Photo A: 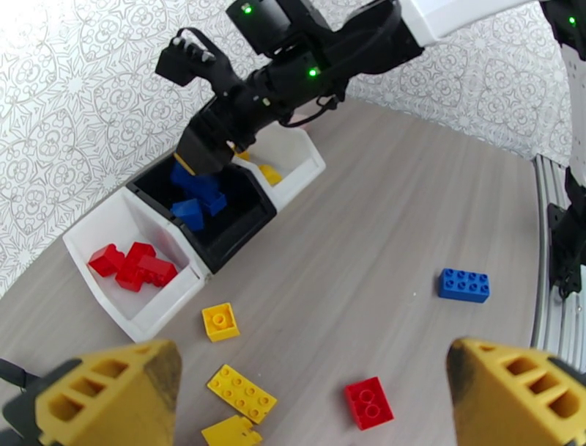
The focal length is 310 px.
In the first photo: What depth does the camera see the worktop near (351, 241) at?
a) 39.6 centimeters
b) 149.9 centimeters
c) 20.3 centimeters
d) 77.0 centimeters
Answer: a) 39.6 centimeters
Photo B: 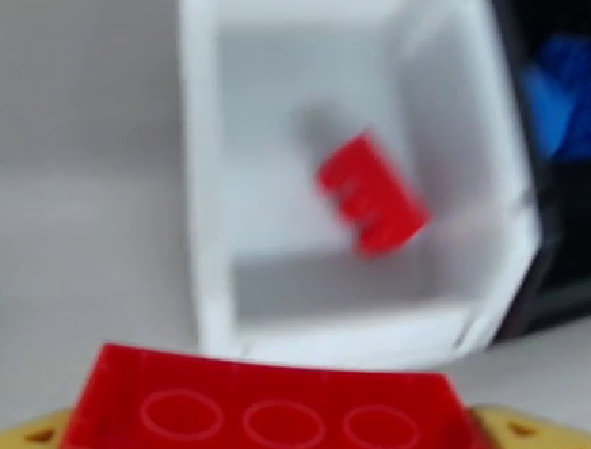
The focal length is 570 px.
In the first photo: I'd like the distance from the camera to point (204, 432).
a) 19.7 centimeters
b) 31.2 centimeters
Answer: a) 19.7 centimeters
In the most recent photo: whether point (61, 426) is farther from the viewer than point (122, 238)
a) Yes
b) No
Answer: b) No
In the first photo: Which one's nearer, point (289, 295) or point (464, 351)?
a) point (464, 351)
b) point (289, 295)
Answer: a) point (464, 351)
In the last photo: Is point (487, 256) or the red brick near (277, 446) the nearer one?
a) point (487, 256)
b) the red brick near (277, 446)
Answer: b) the red brick near (277, 446)
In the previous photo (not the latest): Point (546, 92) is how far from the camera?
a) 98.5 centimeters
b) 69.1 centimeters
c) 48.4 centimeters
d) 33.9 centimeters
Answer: c) 48.4 centimeters
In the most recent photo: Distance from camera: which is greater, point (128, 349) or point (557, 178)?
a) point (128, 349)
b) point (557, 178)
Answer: b) point (557, 178)
